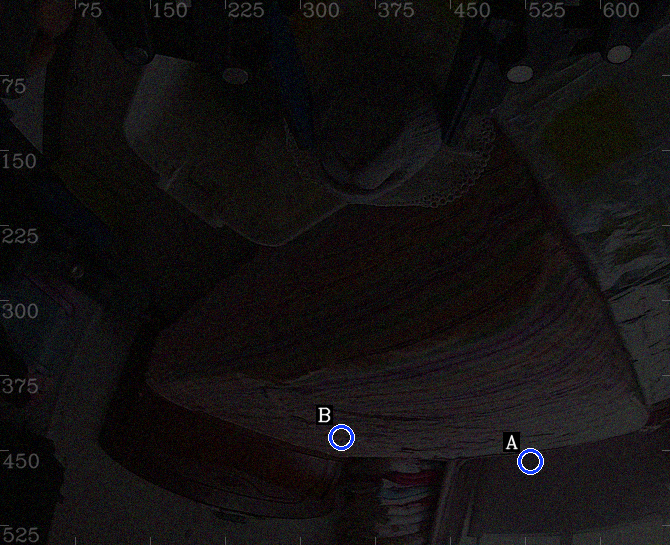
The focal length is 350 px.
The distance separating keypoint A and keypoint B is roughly 1.85 m.
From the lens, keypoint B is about 1.42 m away.
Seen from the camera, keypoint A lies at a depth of 2.15 m.
